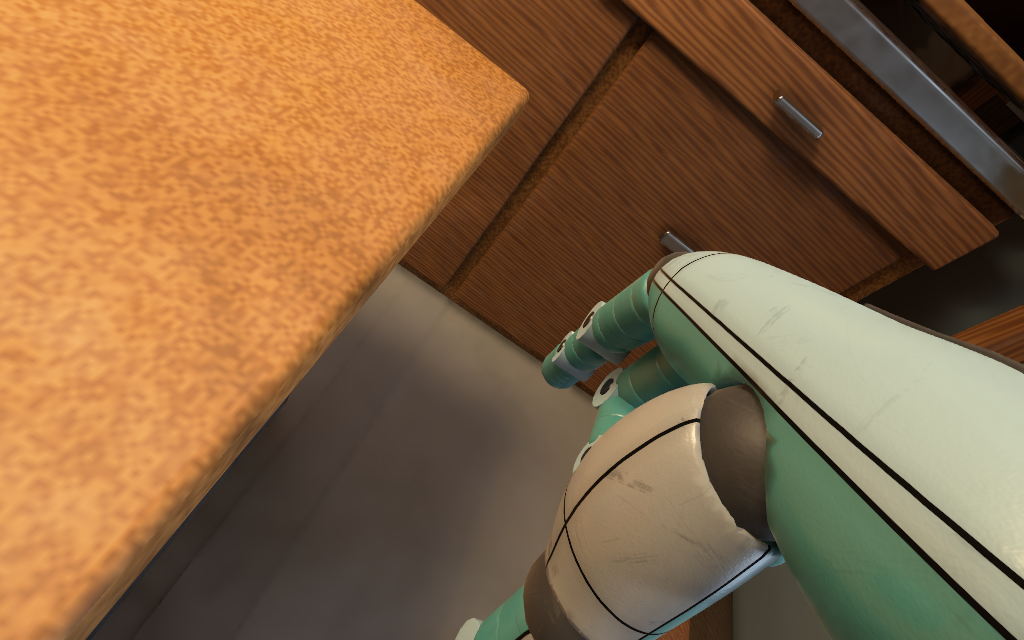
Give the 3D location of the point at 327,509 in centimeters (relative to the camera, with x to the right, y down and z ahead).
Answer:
(-44.8, 46.0, 119.3)

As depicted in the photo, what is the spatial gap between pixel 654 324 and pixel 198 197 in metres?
0.30

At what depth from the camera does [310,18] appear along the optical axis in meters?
0.46

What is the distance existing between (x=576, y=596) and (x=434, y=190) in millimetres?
377

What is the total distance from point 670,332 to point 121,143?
1.143 ft

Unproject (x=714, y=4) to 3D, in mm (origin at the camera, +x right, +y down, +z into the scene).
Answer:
(377, -588, 915)

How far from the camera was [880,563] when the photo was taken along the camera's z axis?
5.5cm

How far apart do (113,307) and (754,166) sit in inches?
46.85

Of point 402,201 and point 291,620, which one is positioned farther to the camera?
point 291,620

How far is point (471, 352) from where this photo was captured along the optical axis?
167.4 cm

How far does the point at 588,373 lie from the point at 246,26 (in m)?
0.42

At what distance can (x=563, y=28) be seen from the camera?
1047mm

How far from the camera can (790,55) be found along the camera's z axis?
0.93 metres

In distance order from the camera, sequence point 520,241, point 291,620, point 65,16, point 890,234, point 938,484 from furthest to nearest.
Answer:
point 520,241 → point 890,234 → point 291,620 → point 65,16 → point 938,484

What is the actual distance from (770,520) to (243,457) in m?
1.31

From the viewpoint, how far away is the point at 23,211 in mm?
252

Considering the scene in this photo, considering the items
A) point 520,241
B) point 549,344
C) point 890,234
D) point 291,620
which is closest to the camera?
point 291,620

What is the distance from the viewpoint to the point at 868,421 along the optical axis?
0.06m

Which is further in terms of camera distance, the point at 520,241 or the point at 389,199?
the point at 520,241

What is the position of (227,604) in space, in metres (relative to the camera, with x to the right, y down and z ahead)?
(-0.581, 0.581, 1.003)

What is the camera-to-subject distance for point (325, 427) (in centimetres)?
128.9

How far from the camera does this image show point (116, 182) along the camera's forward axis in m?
0.28

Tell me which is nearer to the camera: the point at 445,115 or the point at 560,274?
the point at 445,115
